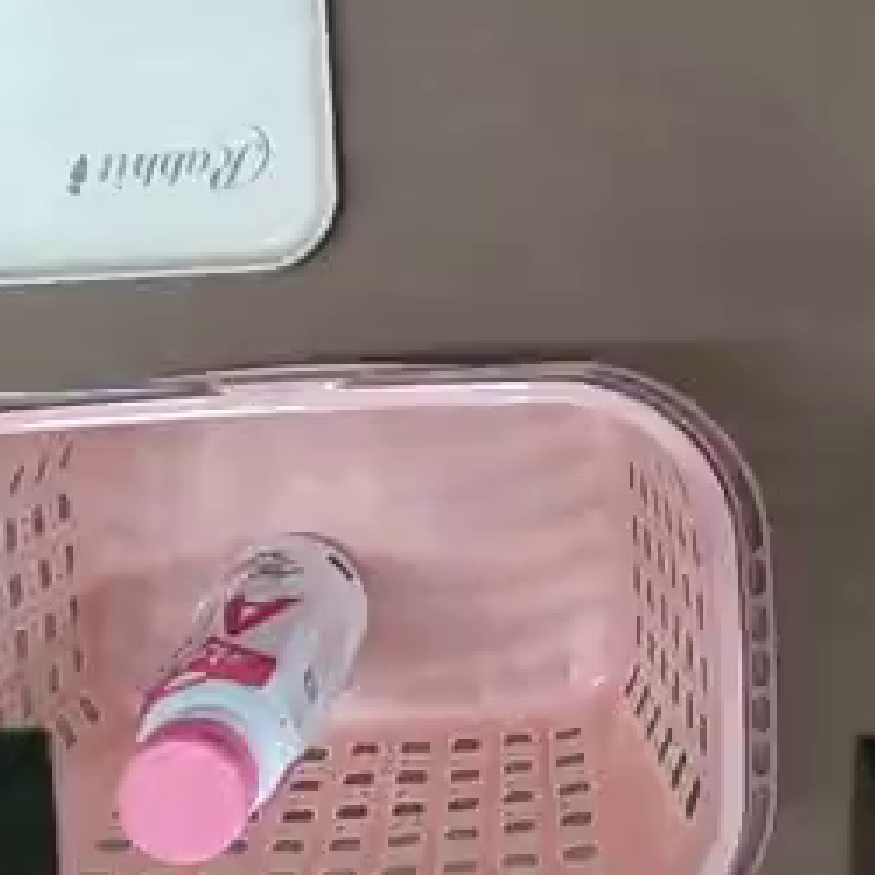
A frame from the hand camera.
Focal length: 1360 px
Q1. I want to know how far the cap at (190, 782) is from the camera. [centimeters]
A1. 39.7 cm

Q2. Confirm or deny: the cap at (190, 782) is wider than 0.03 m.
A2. yes

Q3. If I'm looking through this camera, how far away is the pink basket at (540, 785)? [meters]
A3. 0.542 m

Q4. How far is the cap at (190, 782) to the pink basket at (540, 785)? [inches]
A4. 7.3 in

